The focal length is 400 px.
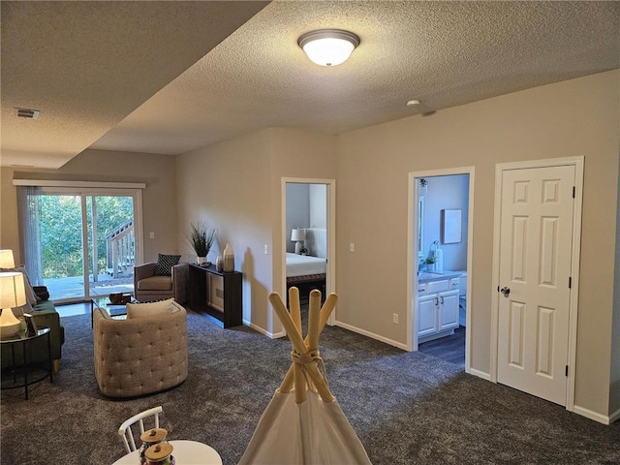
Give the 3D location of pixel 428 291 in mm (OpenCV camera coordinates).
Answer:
(1446, 714, 4844)

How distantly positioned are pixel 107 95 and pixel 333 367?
3.15 metres

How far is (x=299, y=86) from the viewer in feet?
10.8

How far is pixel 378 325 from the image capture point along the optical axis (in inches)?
196

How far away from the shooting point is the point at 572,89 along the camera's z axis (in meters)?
3.13

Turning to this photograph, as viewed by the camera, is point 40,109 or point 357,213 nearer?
point 40,109

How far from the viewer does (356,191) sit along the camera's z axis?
520 centimetres

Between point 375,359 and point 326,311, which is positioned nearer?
point 326,311

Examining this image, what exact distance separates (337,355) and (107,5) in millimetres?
3917

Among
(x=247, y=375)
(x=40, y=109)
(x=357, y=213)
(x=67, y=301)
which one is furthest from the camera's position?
(x=67, y=301)

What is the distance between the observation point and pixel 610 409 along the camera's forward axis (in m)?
3.03

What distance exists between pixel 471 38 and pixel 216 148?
459 centimetres

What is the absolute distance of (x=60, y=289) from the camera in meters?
6.91

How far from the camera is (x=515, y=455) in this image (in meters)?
2.63

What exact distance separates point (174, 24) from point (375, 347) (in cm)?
411

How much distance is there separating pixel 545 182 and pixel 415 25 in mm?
1932

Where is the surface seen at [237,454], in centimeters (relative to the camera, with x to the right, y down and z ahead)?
(-48, 148, 264)

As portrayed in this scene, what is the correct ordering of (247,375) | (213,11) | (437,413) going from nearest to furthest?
(213,11)
(437,413)
(247,375)

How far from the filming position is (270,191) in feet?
16.3

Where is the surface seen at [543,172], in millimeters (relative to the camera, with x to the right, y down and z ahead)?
(1962, -500, 3334)

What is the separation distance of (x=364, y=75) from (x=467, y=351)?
9.17ft

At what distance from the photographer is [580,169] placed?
3.09 m

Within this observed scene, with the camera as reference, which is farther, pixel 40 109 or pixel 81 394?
pixel 81 394
